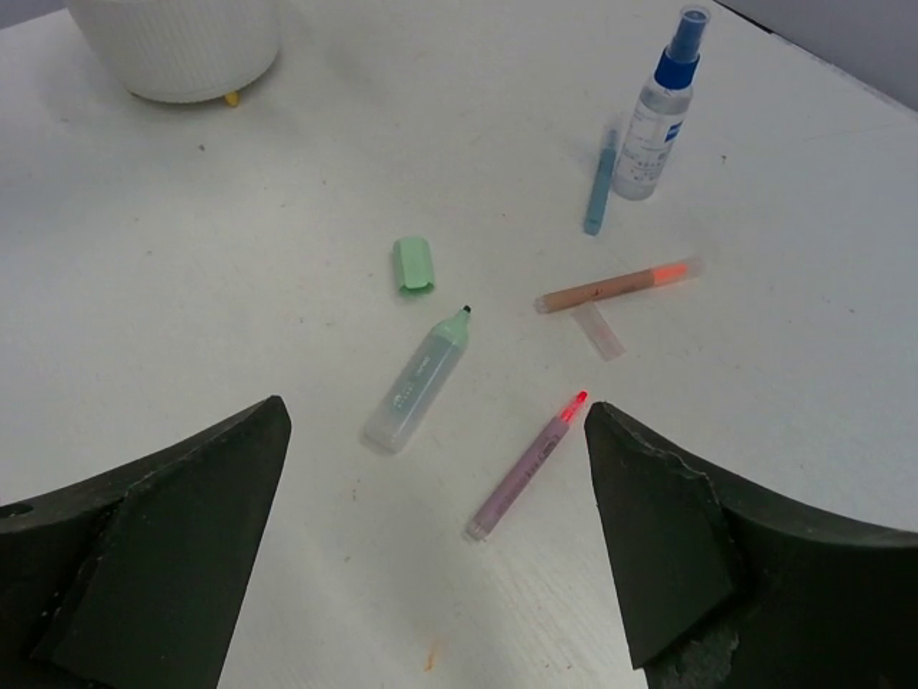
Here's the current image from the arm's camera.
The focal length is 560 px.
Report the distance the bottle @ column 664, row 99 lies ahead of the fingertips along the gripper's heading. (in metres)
0.259 m

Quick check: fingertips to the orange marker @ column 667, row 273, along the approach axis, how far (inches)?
7.8 in

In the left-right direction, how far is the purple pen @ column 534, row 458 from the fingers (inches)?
right: 1.9 in

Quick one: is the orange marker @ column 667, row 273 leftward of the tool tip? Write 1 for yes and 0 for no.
0

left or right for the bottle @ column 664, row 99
right

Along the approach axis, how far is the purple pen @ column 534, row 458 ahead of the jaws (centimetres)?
6.9 cm

